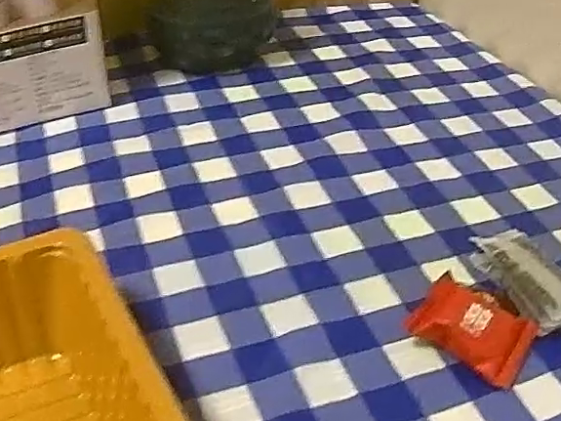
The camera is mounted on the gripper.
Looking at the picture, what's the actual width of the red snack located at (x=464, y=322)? 4.1 cm
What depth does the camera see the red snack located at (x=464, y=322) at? 40.5 cm
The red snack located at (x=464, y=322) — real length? 6.7 cm
